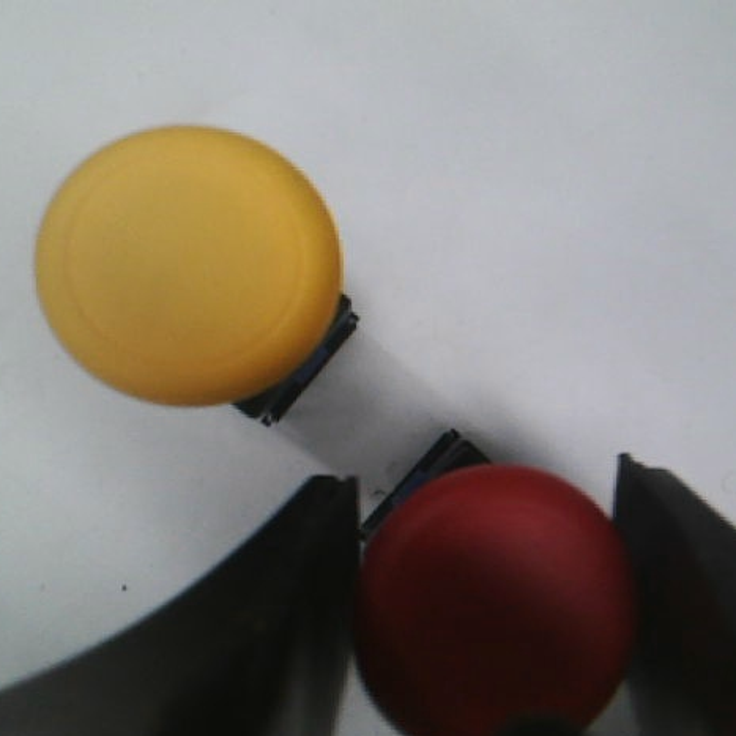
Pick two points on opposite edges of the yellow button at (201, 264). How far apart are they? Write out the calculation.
Physical span ~ 3.8 cm
Edges: (105, 383), (286, 161)
Span in the image = sqrt((286 - 105)**2 + (383 - 161)**2) = 286 px
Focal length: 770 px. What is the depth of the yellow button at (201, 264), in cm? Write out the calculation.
Depth = focal length * physical span / span in the image = 770 * 3.8 / 286 = 10.2 cm
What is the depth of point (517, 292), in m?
0.187
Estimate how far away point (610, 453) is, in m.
0.187
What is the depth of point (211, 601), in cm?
8.1
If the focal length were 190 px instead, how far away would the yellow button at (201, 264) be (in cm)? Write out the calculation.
Depth = focal length * physical span / span in the image = 190 * 3.8 / 286 = 2.5 cm
